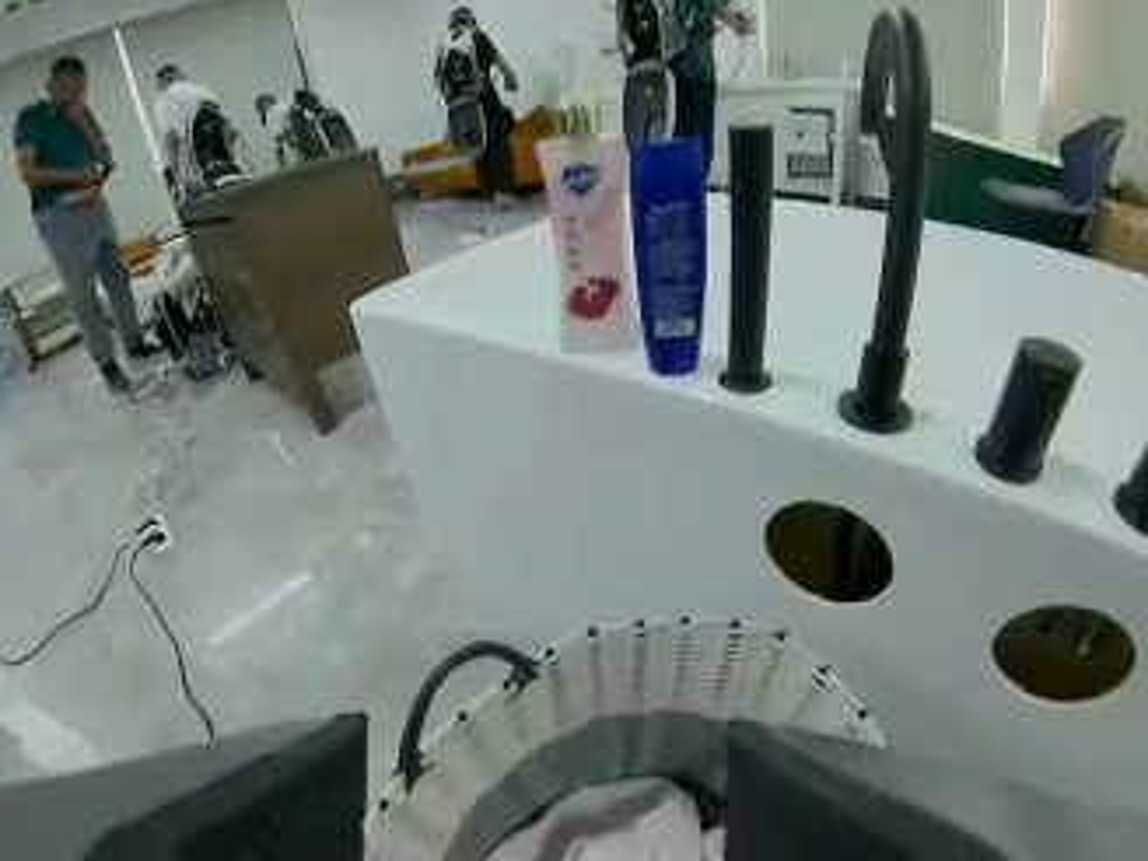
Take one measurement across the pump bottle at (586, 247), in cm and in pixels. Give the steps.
Real size ≈ 18.8 cm
Edge pixels: (580, 136), (593, 353)
Size in pixels = sqrt((593 - 580)^2 + (353 - 136)^2) = 217 px
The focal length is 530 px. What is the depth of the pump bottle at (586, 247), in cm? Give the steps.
Depth = focal length * real size / size in pixels = 530 * 18.8 / 217 = 45.9 cm
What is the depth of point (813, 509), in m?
0.40
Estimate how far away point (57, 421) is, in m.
2.28
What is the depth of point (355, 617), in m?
1.04
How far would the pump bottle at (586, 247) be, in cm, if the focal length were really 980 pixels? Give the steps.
Depth = focal length * real size / size in pixels = 980 * 18.8 / 217 = 84.9 cm
